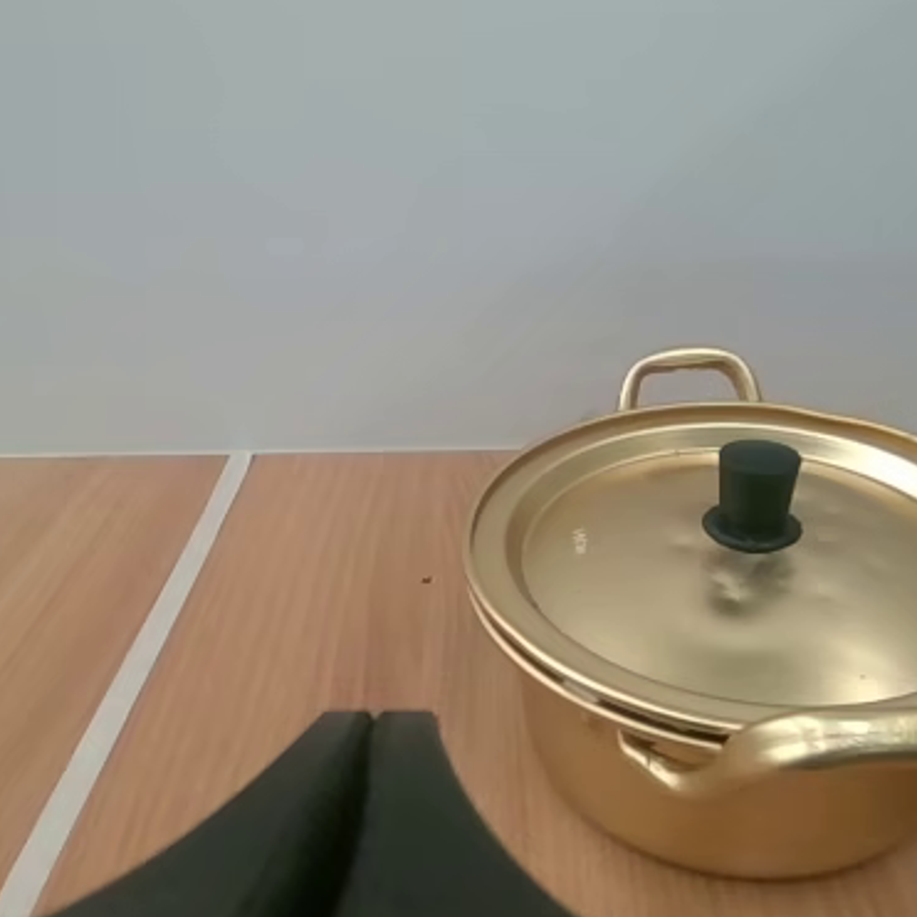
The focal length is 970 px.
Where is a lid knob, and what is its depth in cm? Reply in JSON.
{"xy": [755, 525], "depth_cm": 26.8}
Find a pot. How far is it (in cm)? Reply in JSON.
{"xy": [772, 614], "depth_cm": 24.8}
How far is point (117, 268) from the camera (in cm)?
45.3
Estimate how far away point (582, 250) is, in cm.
44.2
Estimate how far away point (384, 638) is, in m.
0.364
